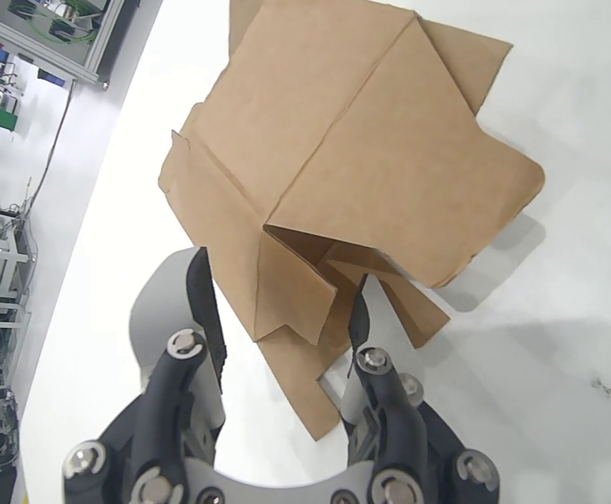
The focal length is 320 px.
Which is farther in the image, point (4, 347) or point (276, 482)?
point (4, 347)

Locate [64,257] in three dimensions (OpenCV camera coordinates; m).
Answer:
(-1.944, 0.036, 2.373)

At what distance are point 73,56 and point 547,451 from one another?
3.170 metres

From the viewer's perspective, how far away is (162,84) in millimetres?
312

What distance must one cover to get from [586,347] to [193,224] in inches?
8.45

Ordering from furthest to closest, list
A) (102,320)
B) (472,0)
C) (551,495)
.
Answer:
(102,320)
(472,0)
(551,495)

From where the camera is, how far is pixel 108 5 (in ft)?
7.294

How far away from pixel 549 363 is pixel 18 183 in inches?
223.58

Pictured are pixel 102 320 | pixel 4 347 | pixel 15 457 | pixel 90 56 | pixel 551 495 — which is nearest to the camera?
pixel 551 495

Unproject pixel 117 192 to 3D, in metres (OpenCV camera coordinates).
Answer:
(-0.201, -0.065, 0.329)

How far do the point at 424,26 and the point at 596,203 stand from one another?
10.5 centimetres

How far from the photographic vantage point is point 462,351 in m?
0.116

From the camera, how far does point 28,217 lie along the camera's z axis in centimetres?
336.0

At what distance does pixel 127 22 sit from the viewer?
2412mm

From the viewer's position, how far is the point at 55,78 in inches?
127.79

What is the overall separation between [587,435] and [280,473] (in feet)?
0.408

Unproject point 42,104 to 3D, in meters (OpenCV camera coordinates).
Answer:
(-3.466, -1.978, 3.930)

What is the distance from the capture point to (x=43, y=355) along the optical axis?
0.391 metres

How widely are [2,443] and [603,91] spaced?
4591 mm

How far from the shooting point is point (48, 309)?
96.05 inches

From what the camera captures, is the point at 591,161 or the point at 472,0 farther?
the point at 472,0

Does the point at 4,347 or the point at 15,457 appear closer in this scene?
the point at 15,457

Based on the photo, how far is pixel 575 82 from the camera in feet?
0.367
